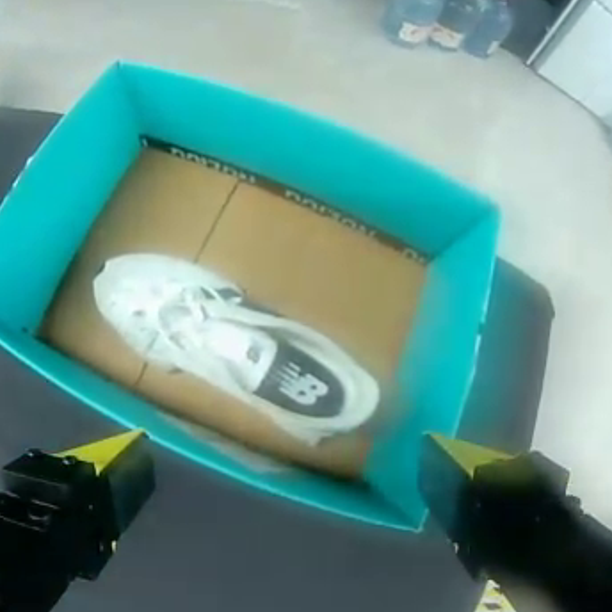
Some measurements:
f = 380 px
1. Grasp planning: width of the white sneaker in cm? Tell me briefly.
7.2 cm, roughly.
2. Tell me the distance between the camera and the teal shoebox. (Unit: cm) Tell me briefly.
Approximately 34.8 cm.
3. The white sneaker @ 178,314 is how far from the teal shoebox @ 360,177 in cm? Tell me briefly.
Around 21.2 cm.
